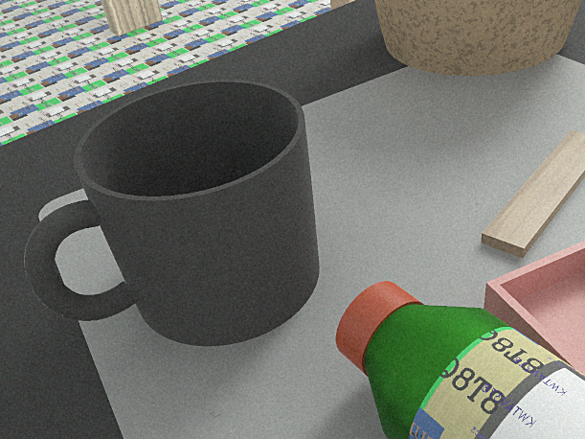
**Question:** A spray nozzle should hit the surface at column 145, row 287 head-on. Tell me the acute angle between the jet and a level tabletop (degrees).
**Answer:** around 2 deg

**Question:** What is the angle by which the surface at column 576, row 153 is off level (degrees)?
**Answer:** around 0 deg

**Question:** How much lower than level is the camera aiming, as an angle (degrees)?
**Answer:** around 38 deg

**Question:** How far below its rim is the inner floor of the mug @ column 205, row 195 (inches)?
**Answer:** around 2.7 inches

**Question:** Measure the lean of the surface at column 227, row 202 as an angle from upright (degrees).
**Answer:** around 1 deg

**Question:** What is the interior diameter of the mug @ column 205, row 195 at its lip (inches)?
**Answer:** around 3.2 inches

